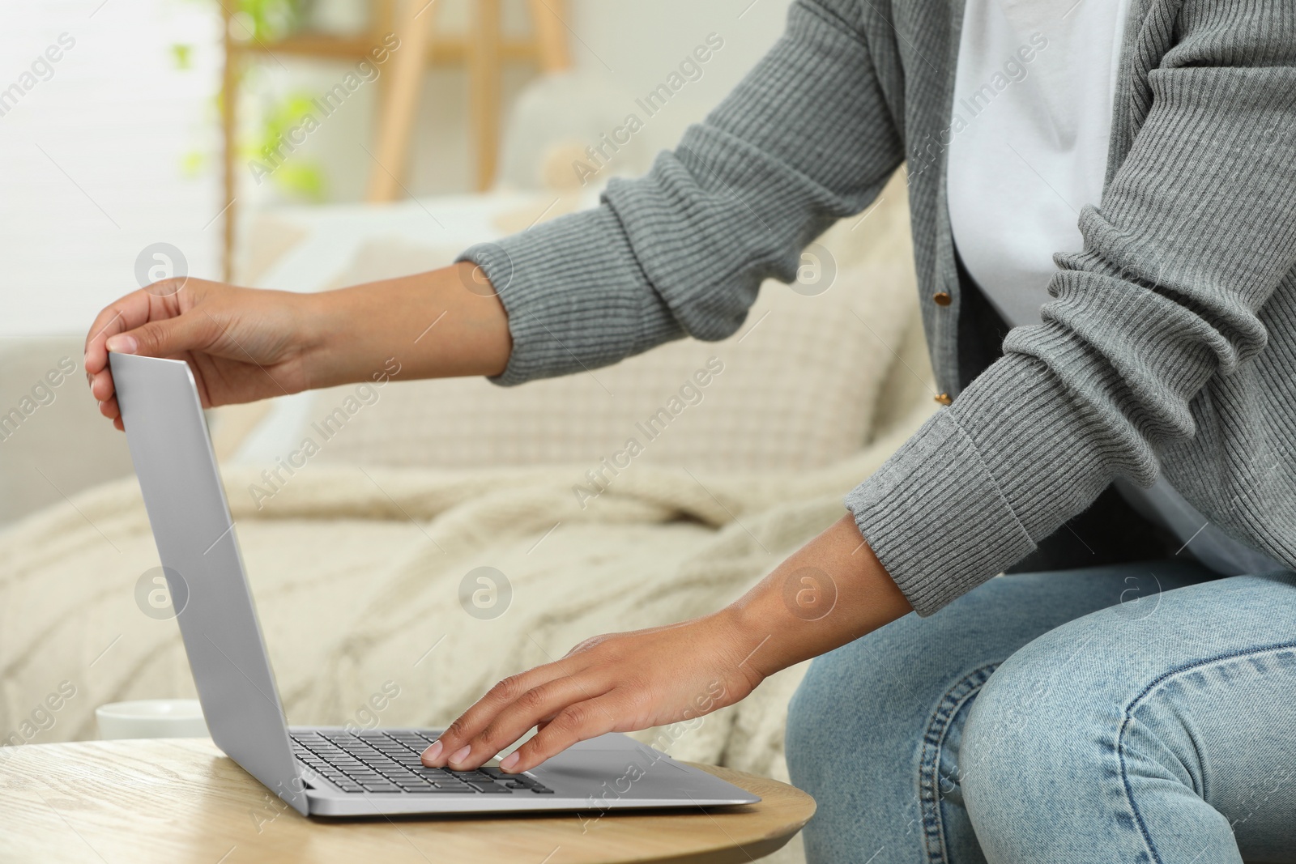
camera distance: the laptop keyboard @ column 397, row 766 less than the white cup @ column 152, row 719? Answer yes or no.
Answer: yes
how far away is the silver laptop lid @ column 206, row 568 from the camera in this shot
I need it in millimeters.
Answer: roughly 803 mm
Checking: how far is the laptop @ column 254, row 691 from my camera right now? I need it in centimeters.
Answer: roughly 79.7 cm
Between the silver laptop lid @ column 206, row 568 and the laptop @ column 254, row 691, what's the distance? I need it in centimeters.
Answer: roughly 5.6 cm
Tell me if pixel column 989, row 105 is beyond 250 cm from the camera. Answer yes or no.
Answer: no
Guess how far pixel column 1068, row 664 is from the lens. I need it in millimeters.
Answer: roughly 843 mm
